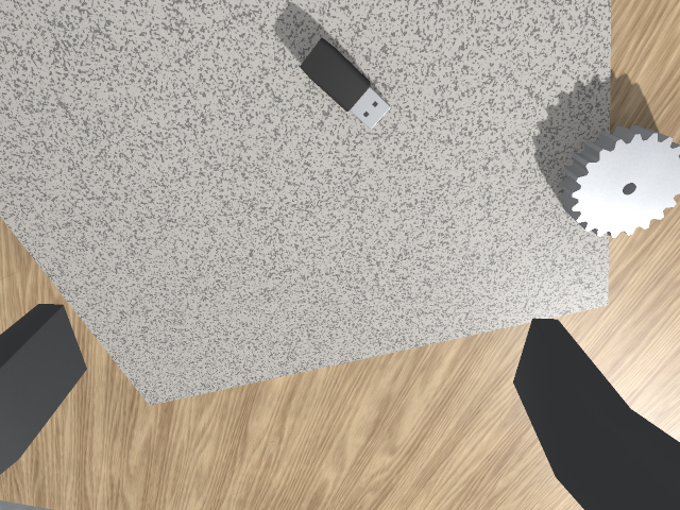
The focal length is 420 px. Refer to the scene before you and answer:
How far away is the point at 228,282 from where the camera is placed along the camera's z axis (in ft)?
0.73

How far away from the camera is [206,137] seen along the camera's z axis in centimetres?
18.5

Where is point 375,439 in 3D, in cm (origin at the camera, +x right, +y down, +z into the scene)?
(2.4, 12.6, 28.9)

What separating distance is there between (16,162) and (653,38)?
0.27 metres

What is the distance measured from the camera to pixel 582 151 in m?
0.18

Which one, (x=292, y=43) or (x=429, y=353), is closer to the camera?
(x=292, y=43)

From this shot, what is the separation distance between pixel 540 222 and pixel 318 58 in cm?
12.8

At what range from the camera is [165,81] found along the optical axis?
0.17 metres

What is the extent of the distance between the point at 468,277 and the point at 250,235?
114 millimetres

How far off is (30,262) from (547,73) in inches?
10.32

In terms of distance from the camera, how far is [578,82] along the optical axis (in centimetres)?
17.1

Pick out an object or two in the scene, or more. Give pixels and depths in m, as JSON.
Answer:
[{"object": "gear", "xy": [622, 181], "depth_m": 0.178}, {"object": "USB stick", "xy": [344, 83], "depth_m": 0.164}]

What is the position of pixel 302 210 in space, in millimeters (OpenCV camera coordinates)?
(-18, -21, 202)

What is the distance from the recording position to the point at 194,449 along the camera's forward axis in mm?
298

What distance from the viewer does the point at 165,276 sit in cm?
22.2

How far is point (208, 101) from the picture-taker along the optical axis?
17.7cm

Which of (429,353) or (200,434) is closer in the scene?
(429,353)

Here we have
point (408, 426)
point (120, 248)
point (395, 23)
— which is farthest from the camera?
point (408, 426)
